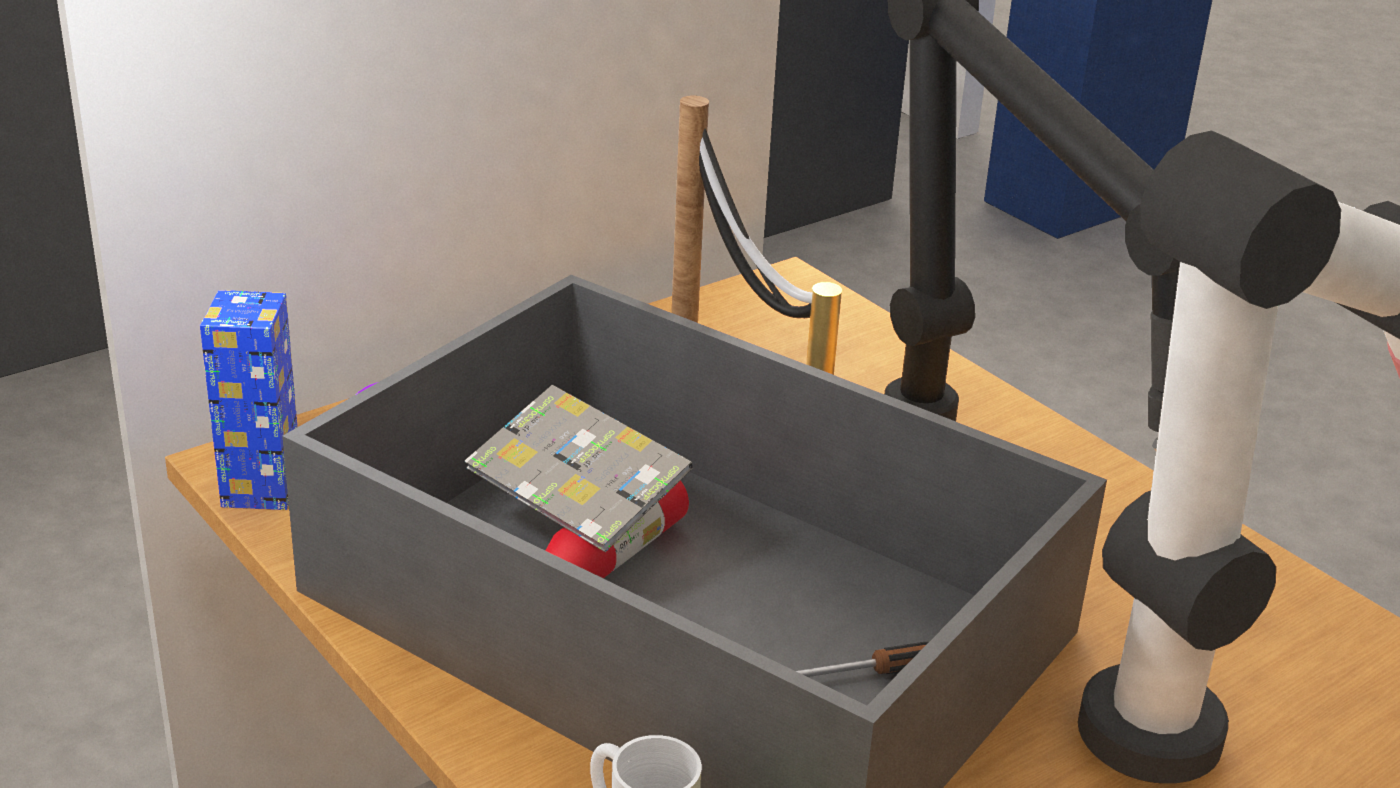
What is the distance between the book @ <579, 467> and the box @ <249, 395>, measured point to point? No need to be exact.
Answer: 32 cm
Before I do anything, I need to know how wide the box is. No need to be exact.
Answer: 8 cm
